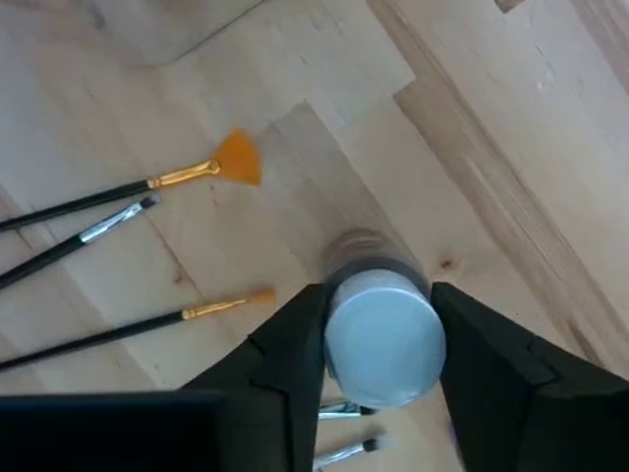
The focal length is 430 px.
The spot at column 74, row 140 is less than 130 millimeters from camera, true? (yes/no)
No
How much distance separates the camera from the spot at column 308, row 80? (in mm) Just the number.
181
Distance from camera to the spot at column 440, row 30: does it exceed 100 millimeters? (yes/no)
Yes
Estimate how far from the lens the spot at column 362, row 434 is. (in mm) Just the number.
198
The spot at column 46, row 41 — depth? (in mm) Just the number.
191
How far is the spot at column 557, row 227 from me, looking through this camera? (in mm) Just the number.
178
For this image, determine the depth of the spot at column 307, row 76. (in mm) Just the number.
181
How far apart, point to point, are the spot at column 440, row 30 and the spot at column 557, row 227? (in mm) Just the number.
98
